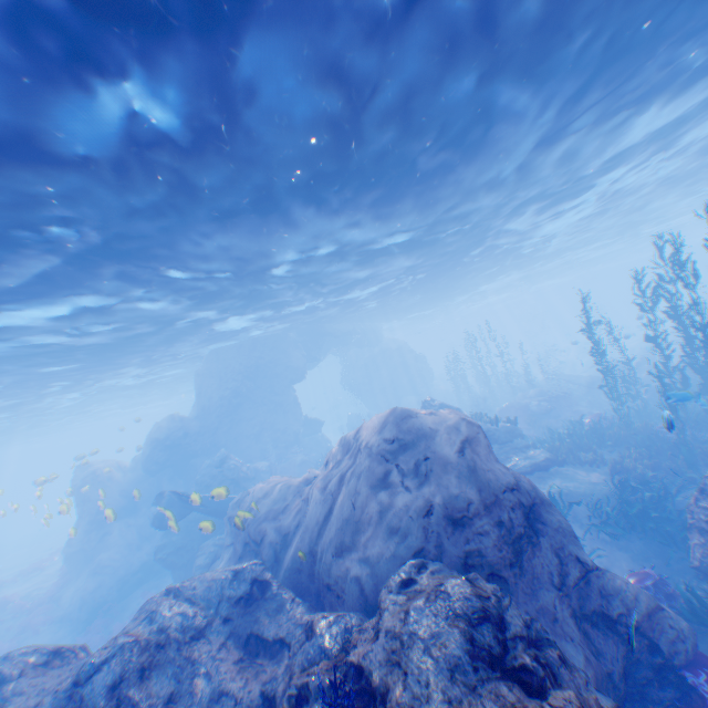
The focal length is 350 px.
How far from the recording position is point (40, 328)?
1474cm

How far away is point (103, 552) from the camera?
2106cm

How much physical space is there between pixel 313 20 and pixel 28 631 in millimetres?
31032

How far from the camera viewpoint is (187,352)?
2741cm

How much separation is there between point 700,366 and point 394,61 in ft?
52.2

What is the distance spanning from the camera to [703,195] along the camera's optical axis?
29.6m

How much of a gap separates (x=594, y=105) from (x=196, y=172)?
12334mm

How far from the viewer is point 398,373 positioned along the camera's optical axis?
41500 mm

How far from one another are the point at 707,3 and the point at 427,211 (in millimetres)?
8966

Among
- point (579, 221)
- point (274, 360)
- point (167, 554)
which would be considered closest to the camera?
point (167, 554)

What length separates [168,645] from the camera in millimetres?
6078

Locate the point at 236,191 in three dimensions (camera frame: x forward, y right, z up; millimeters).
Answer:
(9938, -3307, 4550)

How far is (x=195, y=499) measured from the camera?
1262cm

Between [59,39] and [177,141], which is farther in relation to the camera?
[177,141]

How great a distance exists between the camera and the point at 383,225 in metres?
15.3

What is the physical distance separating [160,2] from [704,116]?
20.3 m

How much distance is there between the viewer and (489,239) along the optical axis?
22.7 meters

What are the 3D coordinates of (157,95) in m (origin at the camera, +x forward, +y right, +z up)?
(6.49, -3.60, 4.73)

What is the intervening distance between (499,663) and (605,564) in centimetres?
921

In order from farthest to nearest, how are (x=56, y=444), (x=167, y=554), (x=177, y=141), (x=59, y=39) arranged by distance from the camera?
(x=56, y=444), (x=167, y=554), (x=177, y=141), (x=59, y=39)

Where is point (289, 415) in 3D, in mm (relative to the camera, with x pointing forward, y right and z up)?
(31094, -5684, -5393)

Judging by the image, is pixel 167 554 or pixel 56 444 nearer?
pixel 167 554

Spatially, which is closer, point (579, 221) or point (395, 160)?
point (395, 160)
